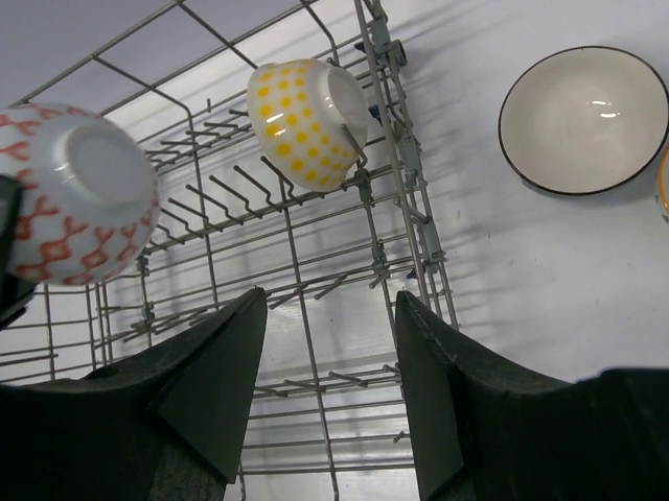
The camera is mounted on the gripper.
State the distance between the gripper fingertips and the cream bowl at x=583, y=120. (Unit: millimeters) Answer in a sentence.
The gap between the jaw tips and the cream bowl at x=583, y=120 is about 308 millimeters.

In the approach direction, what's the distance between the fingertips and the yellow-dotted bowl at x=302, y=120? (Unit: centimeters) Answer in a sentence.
The approach-axis offset between the TCP and the yellow-dotted bowl at x=302, y=120 is 19.1 centimeters.

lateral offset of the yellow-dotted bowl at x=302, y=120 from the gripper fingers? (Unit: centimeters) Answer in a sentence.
Measured sideways from the fingers, the position of the yellow-dotted bowl at x=302, y=120 is 2.6 centimeters left.

